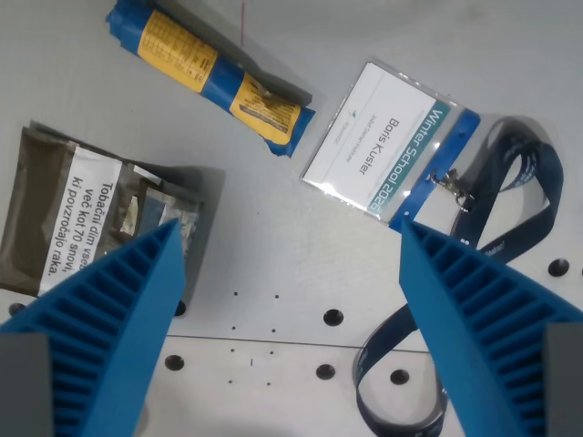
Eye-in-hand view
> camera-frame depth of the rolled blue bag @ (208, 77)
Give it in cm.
37.3
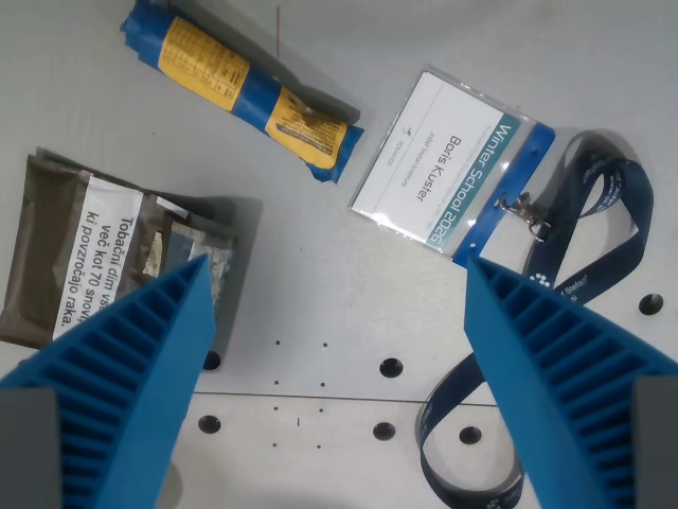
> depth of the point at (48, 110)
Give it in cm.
41.3
